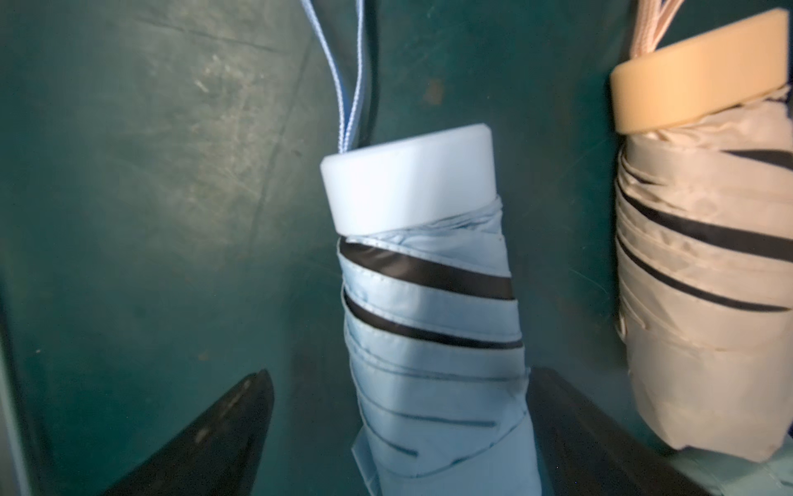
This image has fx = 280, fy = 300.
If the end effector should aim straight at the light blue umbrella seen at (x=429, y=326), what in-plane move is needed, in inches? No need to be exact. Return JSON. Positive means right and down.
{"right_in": 0, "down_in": -1}
